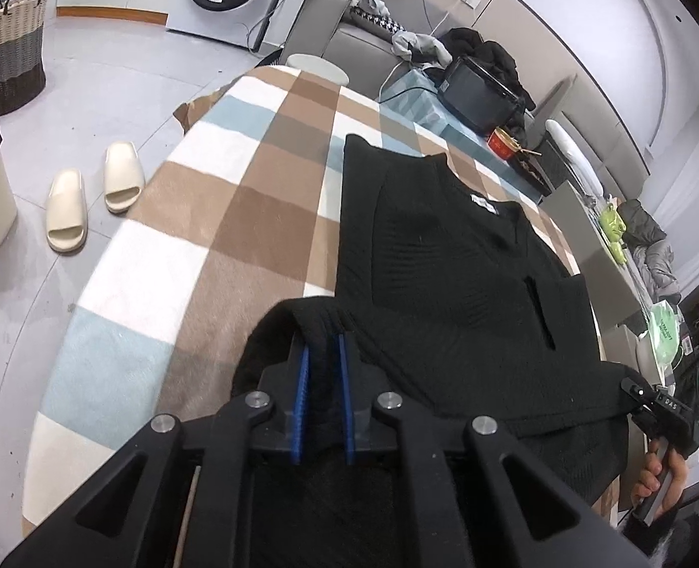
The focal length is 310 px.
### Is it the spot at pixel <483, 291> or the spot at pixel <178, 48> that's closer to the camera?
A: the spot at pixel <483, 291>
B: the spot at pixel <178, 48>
A

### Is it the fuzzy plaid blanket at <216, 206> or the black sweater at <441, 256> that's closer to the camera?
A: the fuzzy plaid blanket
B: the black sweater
A

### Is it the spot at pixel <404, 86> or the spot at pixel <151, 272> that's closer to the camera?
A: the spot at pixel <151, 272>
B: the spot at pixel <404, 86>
A

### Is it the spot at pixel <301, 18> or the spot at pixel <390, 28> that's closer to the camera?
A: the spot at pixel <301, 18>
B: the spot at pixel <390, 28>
A

